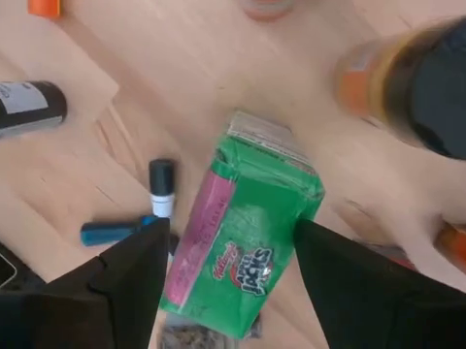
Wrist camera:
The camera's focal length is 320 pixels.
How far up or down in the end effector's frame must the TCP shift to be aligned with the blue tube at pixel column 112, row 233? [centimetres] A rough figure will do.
The gripper should go 7 centimetres down.

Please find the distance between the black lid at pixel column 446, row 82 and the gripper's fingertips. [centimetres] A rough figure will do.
Approximately 8 centimetres.

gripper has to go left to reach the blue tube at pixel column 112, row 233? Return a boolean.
true

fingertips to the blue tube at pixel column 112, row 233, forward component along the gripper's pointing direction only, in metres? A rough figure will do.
The blue tube at pixel column 112, row 233 is 0.12 metres ahead.

